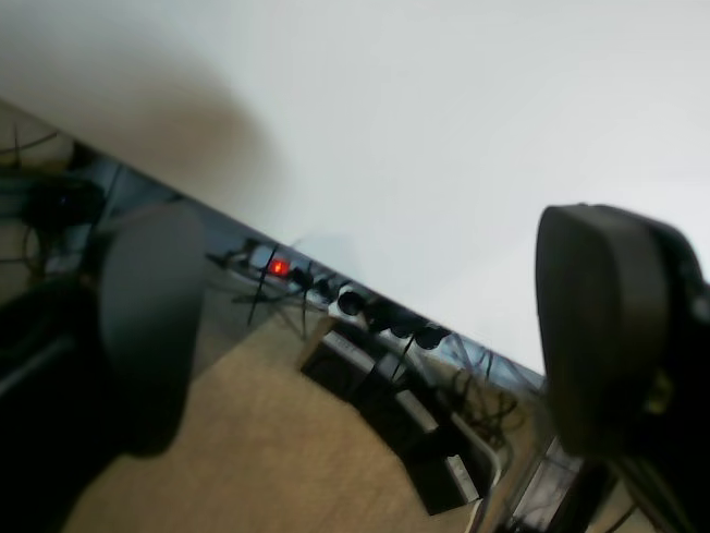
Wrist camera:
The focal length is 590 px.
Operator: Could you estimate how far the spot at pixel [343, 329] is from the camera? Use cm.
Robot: I'd estimate 93 cm.
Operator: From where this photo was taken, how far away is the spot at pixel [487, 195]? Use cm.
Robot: Around 19 cm.
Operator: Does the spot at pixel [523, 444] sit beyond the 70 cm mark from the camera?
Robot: Yes
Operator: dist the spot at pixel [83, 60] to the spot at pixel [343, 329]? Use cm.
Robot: About 75 cm.
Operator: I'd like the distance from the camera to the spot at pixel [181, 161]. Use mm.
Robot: It's about 201 mm away.
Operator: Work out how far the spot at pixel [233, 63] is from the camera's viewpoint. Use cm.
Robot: It's roughly 20 cm from the lens.
